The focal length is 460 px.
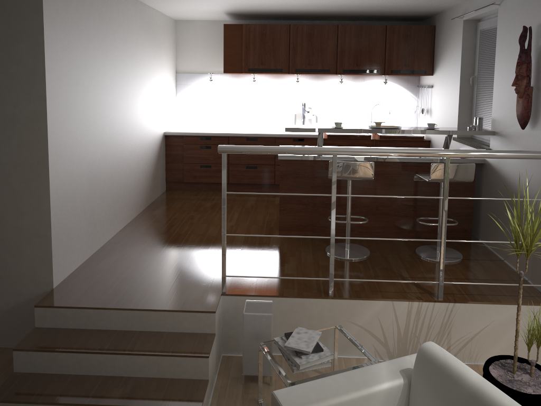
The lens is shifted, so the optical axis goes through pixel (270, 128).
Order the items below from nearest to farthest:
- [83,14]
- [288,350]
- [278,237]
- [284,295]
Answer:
[288,350] → [284,295] → [83,14] → [278,237]

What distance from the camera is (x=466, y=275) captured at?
11.8ft

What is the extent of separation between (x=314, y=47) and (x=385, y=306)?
3588 millimetres

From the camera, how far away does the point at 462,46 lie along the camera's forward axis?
4978 mm

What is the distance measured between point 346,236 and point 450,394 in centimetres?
214

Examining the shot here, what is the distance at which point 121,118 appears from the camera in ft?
15.0

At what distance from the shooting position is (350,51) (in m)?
5.96

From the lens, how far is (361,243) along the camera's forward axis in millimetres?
4289

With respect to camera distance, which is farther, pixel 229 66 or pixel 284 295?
pixel 229 66

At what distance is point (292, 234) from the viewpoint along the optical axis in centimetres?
450

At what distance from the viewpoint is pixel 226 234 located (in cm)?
323

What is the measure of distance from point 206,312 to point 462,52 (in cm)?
376

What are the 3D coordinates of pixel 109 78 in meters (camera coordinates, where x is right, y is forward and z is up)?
(-1.48, 4.26, 0.46)

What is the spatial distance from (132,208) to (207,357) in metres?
2.49

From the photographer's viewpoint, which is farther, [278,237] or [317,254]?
[278,237]

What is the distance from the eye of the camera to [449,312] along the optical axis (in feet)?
10.5

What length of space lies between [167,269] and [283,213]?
4.24 ft

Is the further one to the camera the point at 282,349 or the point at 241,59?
the point at 241,59

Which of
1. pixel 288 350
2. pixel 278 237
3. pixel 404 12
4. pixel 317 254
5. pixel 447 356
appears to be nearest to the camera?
pixel 447 356

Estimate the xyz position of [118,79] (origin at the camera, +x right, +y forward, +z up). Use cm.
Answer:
(-147, 448, 48)

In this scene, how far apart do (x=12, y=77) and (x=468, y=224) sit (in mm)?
4062

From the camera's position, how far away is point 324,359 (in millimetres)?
2521

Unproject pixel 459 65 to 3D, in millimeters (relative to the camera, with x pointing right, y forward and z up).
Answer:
(2058, 5040, 693)
